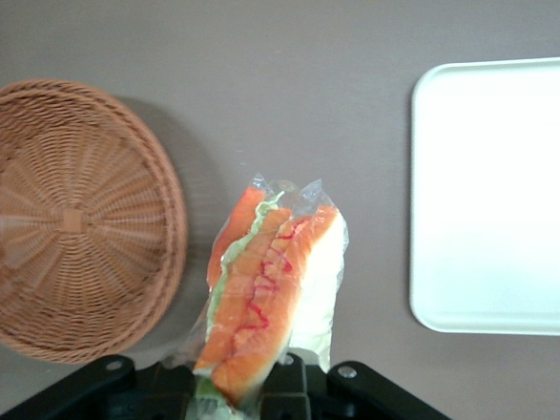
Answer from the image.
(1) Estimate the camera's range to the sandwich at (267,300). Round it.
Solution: 12 cm
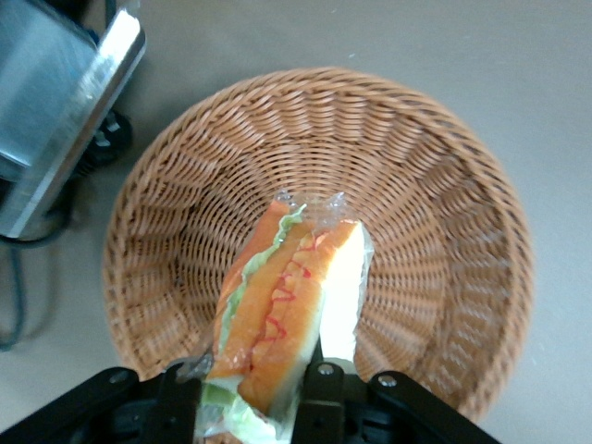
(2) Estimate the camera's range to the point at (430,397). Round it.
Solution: 10 cm
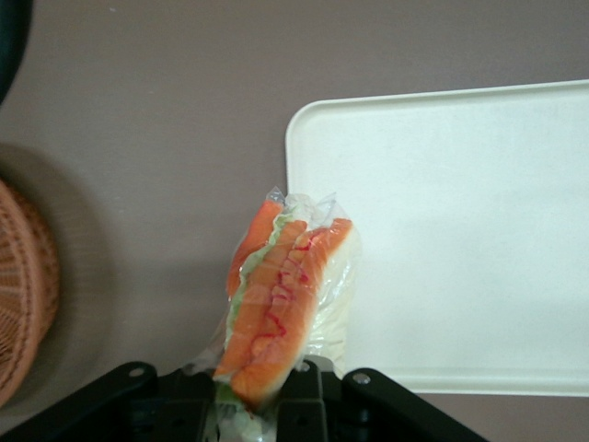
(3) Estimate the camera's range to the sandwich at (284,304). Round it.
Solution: 12 cm
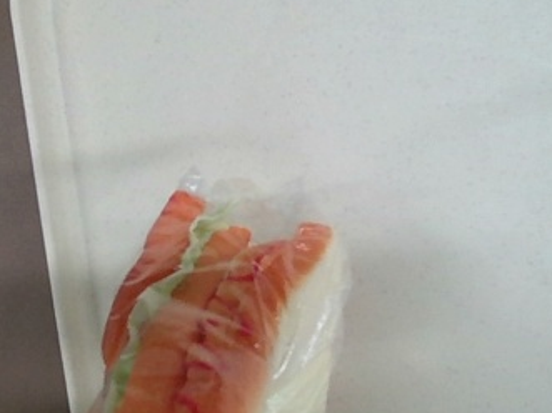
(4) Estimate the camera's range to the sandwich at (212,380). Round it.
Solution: 12 cm
